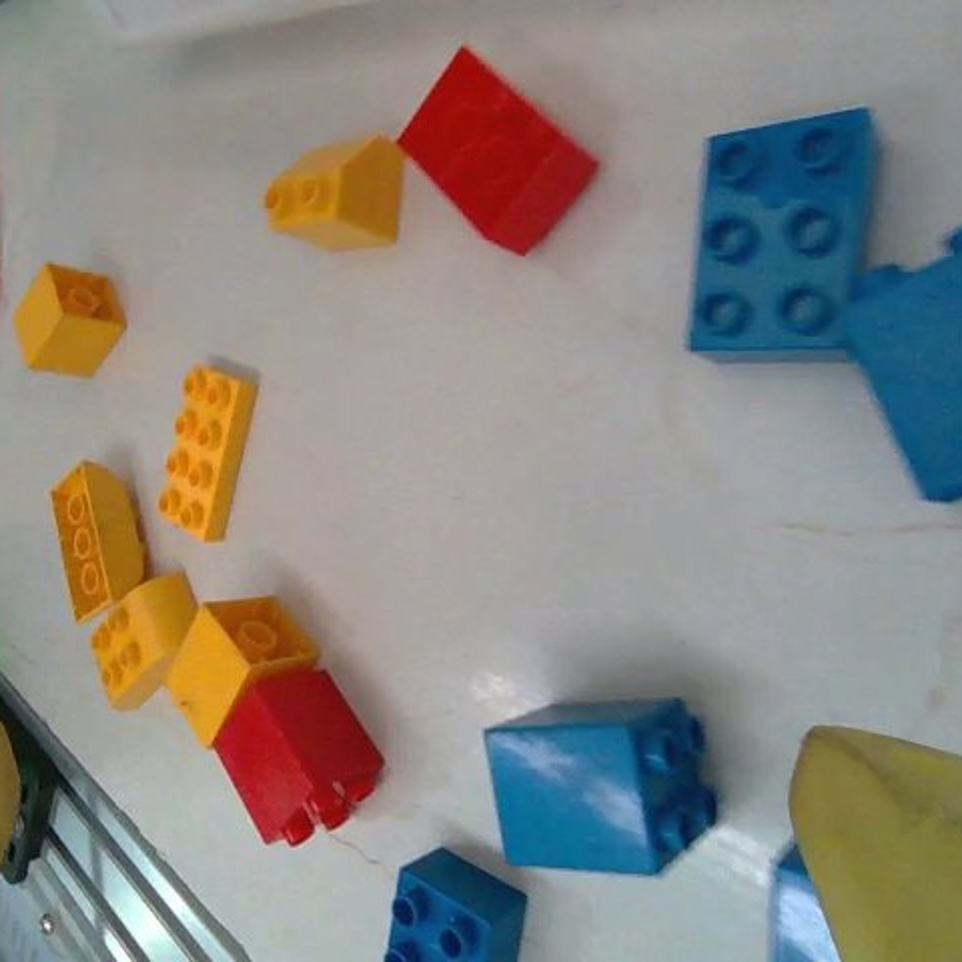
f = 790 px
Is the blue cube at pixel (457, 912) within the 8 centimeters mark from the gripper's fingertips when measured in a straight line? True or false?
False.
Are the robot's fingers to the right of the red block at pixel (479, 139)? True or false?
False.
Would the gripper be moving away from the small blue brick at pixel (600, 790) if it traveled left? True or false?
True.
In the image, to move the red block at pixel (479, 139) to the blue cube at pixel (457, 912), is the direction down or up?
down
